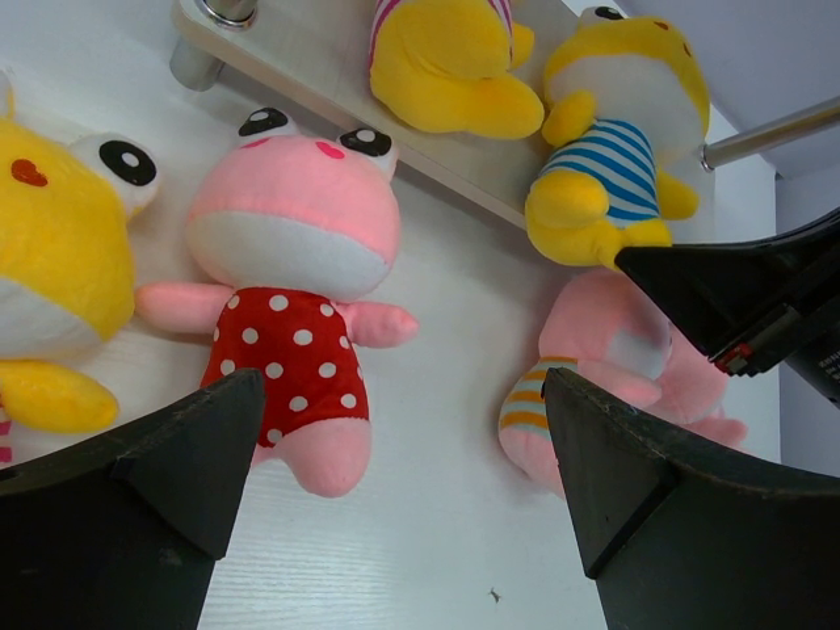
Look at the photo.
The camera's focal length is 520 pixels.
Aligning the TCP with the yellow toy seen at (54, 263) requires a shift to the left.
The forward distance from the fingertips along the approach axis to the yellow toy seen at (54, 263) is 0.05m.
